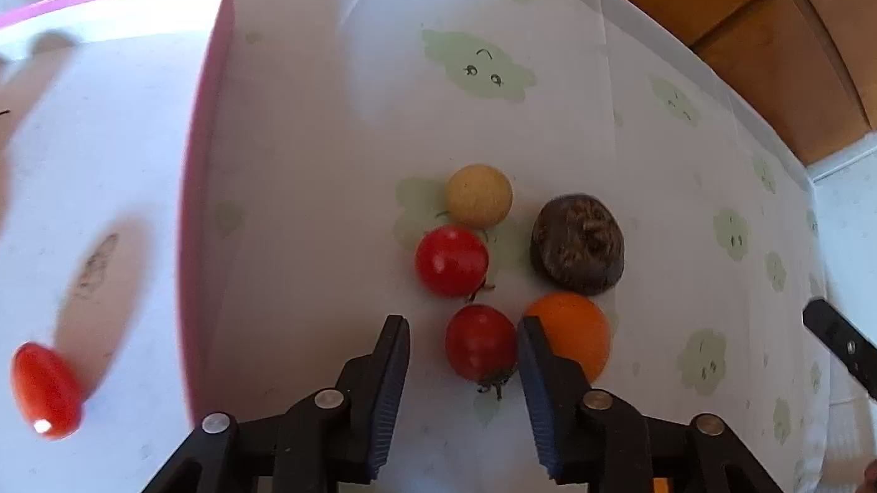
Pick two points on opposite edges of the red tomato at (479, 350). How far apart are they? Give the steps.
True size ≈ 2.7 cm
Edge pixels: (465, 379), (499, 311)
Size in pixels = √((499 - 465)² + (379 - 311)²) = 76 px
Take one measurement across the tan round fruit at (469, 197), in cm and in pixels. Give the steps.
True size ≈ 2.8 cm
Edge pixels: (444, 197), (513, 197)
Size in pixels = 513 - 444 = 69 px
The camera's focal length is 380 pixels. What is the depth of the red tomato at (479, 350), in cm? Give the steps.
Distance = focal length · true size / size in pixels = 380 · 2.7 / 76 = 13.5 cm
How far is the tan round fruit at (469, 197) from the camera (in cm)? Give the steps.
Distance = focal length · true size / size in pixels = 380 · 2.8 / 69 = 15.4 cm
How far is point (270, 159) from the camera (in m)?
0.133
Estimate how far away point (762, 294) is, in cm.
26.3
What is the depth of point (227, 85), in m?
0.132
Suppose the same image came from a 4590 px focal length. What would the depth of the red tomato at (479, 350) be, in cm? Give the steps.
Distance = focal length · true size / size in pixels = 4590 · 2.7 / 76 = 163.1 cm
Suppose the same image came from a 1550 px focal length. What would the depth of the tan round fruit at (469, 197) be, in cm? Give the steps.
Distance = focal length · true size / size in pixels = 1550 · 2.8 / 69 = 62.9 cm
